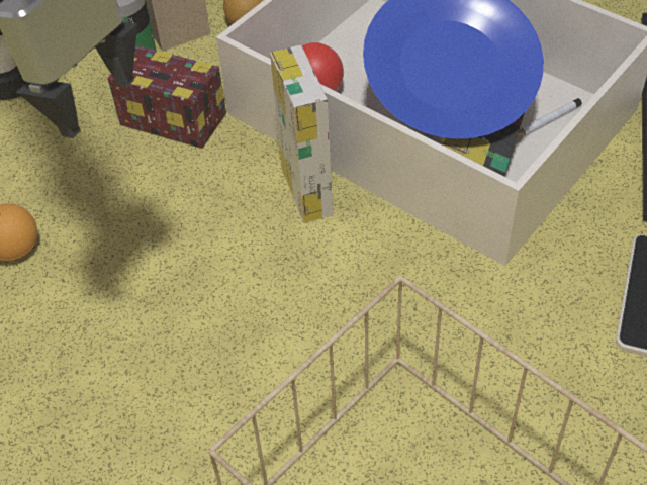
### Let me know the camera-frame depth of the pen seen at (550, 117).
117.0cm.

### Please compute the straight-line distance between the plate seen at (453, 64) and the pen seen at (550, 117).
Roughly 14.3cm in a straight line.

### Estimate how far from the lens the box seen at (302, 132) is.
Its depth is about 98.8cm.

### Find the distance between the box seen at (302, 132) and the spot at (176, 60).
I get 25.5cm.

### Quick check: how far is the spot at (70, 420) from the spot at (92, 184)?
31.3cm

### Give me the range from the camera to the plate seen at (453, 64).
About 112.2cm from the camera.

